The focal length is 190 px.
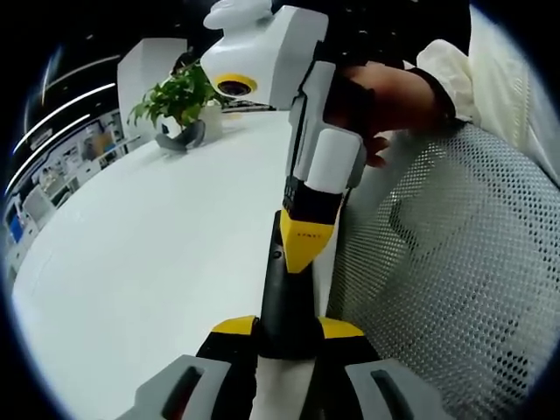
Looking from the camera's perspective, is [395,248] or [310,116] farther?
[395,248]

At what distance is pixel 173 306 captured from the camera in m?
0.127

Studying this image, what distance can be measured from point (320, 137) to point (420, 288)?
0.116 metres

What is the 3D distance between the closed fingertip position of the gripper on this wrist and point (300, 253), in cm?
3.5

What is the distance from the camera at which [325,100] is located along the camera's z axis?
7.0 cm

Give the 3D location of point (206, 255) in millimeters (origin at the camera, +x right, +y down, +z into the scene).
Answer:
(-85, 32, 174)

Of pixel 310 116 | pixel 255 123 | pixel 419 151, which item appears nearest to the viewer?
pixel 310 116

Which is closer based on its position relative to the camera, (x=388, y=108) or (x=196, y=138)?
(x=388, y=108)

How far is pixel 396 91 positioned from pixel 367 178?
129mm

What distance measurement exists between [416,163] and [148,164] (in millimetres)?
657

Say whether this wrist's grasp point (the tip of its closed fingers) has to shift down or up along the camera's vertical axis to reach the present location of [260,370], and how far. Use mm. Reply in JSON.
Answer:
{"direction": "down", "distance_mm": 48}

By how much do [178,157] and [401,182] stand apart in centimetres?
54.0

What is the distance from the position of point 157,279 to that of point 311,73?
21.2cm

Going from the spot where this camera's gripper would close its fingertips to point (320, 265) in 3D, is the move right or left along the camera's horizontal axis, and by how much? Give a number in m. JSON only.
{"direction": "right", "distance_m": 0.031}

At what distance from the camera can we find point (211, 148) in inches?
18.52

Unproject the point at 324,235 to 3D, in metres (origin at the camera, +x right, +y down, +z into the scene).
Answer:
(0.020, 0.006, 0.106)

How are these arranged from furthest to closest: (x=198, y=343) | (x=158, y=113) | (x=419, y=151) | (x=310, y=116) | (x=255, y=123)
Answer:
1. (x=255, y=123)
2. (x=158, y=113)
3. (x=419, y=151)
4. (x=198, y=343)
5. (x=310, y=116)

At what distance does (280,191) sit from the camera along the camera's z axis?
270 millimetres

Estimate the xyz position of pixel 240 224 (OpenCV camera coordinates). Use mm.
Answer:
(-57, 0, 212)

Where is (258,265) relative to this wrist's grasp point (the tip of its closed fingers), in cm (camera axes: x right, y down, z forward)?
(-2.6, -1.3, 4.2)

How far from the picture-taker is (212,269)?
0.528ft

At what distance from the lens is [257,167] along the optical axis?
338mm

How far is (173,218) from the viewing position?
222 mm

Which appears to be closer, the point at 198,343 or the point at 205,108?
the point at 198,343

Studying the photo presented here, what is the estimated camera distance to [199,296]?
139mm

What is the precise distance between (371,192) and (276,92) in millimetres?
147

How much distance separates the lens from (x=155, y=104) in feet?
1.335
